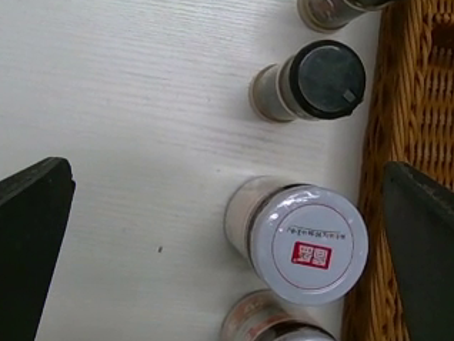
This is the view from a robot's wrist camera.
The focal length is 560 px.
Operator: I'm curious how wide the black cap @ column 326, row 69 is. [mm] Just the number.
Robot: 39
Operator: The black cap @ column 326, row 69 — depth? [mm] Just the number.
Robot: 281
